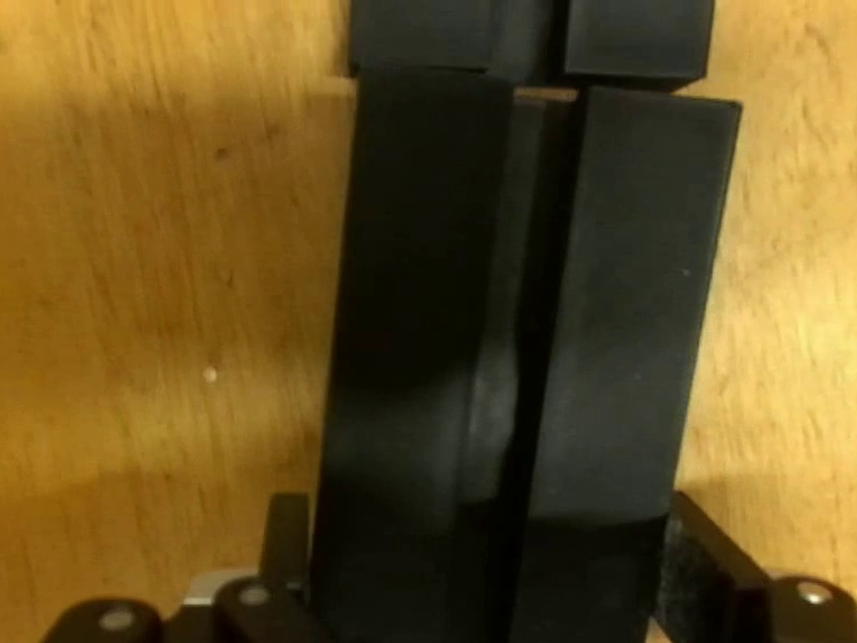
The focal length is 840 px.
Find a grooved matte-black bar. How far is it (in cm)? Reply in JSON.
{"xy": [659, 136], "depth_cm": 13.9}
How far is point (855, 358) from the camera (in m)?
0.173
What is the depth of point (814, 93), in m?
0.164
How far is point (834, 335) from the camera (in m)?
0.172
